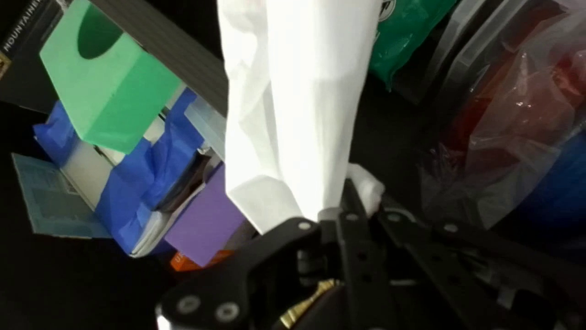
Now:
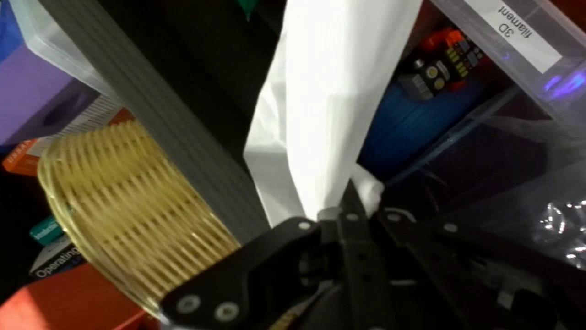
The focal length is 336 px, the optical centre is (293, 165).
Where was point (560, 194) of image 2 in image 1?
out of view
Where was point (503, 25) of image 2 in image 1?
out of view
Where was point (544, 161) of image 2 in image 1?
out of view
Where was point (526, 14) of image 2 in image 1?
out of view
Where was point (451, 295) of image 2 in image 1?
on the gripper
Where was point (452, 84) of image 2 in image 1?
out of view
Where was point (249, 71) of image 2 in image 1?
[361, 125]
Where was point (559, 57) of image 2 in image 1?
out of view
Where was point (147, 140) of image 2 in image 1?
hidden
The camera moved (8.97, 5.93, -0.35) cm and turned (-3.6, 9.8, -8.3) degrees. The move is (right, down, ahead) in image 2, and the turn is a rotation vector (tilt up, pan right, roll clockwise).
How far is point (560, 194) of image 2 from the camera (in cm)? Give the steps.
Match in image 1: out of view, so can't triangulate
Depth by eye ≈ 21.6 cm
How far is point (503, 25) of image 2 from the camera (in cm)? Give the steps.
Match in image 1: out of view, so can't triangulate
Depth by eye ≈ 23.9 cm
